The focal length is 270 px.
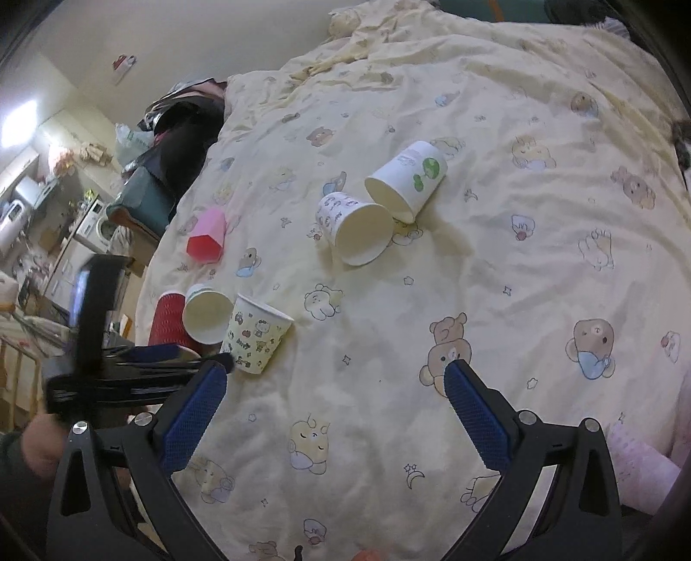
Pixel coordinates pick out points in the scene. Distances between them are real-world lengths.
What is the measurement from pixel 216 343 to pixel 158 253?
29.8 centimetres

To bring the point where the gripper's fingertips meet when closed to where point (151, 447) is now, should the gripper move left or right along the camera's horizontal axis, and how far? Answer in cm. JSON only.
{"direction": "left", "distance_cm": 5.4}

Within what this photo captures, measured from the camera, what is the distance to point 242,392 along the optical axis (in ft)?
0.902

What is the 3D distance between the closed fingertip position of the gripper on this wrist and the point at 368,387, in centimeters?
10.6

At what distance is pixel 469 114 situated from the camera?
30.5 cm

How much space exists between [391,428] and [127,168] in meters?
1.047

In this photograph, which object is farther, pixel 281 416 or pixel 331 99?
pixel 331 99

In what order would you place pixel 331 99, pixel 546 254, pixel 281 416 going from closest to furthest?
1. pixel 546 254
2. pixel 281 416
3. pixel 331 99

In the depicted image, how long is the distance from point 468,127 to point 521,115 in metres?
0.095

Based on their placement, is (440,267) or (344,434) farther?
(440,267)

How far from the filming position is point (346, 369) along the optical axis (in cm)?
23.8

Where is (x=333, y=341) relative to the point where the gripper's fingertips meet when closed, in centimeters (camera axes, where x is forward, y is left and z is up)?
(13.1, 0.3, -1.8)

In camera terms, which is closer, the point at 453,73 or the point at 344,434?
the point at 344,434

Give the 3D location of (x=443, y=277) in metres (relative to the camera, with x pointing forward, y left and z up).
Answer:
(0.238, -0.103, 0.009)

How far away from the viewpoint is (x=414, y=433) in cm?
17.8

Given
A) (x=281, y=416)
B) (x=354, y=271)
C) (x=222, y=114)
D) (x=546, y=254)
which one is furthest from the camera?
(x=222, y=114)

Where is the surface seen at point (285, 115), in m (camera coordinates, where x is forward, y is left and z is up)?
(0.626, 0.139, 0.482)

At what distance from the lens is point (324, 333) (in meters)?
0.269

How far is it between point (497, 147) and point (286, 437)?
410mm

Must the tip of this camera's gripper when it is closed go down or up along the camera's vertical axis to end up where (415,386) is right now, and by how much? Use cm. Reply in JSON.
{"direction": "down", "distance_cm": 4.5}

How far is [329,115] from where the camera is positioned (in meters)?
0.492

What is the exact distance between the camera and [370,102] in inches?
17.88

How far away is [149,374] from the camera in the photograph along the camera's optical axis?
13.7 centimetres

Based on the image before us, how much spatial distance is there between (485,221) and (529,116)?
231 millimetres

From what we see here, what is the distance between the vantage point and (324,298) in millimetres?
289

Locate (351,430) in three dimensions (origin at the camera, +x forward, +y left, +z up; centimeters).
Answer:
(20.2, -1.4, -12.1)

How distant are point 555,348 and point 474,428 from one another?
0.142 metres
